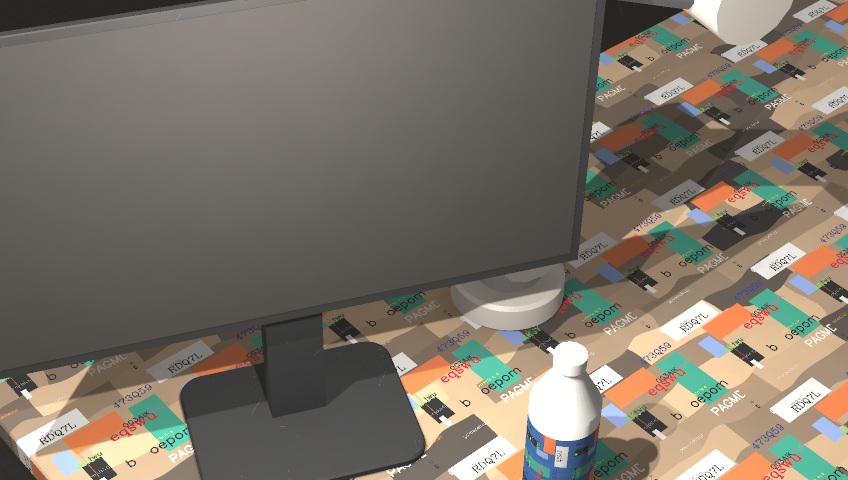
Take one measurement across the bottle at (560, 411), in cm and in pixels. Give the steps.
Actual size ≈ 6.5 cm
Opposite edges: (528, 409), (600, 415)
Apparent size = sqrt((600 - 528)^2 + (415 - 409)^2) = 72 px
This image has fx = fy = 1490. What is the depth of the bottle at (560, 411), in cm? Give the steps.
Depth = focal length * actual size / apparent size = 1490 * 6.5 / 72 = 134.5 cm
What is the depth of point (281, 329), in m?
1.40
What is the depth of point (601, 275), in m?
1.66
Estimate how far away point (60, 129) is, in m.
1.17
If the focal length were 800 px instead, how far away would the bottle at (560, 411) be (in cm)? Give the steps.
Depth = focal length * actual size / apparent size = 800 * 6.5 / 72 = 72.2 cm
